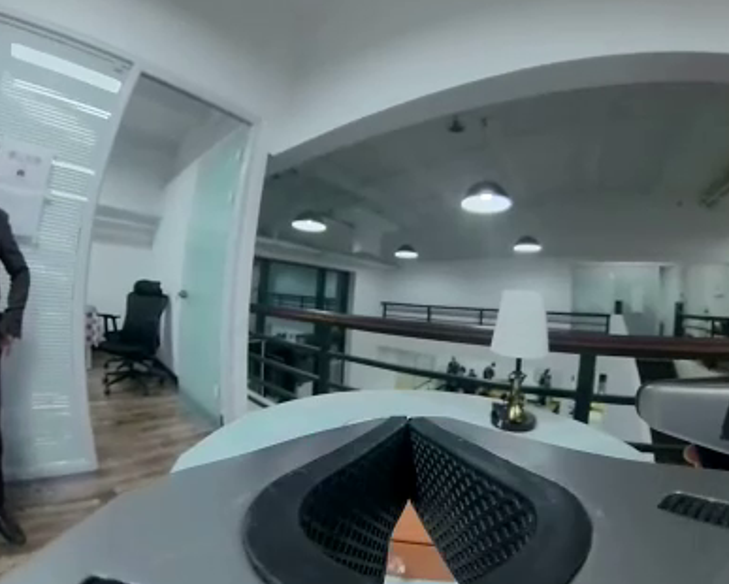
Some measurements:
Question: So how far away from us is the orange tray at (417, 539) in this picture? Answer in a sentence.
Answer: Looking through the camera, the orange tray at (417, 539) is about 0.26 m away.

Question: Quick one: depth of pixel (153, 161)? Answer in a sentence.
Answer: The camera is separated from pixel (153, 161) by 3.22 m.

Question: What's the camera's distance to pixel (358, 225)? Answer in a sentence.
Answer: The z-distance from the camera to pixel (358, 225) is 4.90 m.

Question: Please report the distance between the lens and pixel (292, 64). Answer in a sentence.
Answer: The depth of pixel (292, 64) is 1.97 m.

Question: Order pixel (161, 362) and pixel (432, 63) by distance to the camera: which is closest? Answer in a sentence.
Answer: In the comparison between pixel (161, 362) and pixel (432, 63), the closer to the camera is pixel (432, 63).

Question: For pixel (353, 349) and pixel (302, 32), whose distance to the camera is larger? Answer in a sentence.
Answer: Of pixel (353, 349) and pixel (302, 32), the camera is farther from pixel (353, 349).

Question: Distance from pixel (161, 362) to the orange tray at (417, 539)? Answer in a sentence.
Answer: The orange tray at (417, 539) and pixel (161, 362) are 3.80 m apart.

Question: How far does pixel (292, 64) sit from pixel (353, 349)? Tell me briefly.
Answer: Straight-line distance, pixel (353, 349) to pixel (292, 64): 5.93 m.

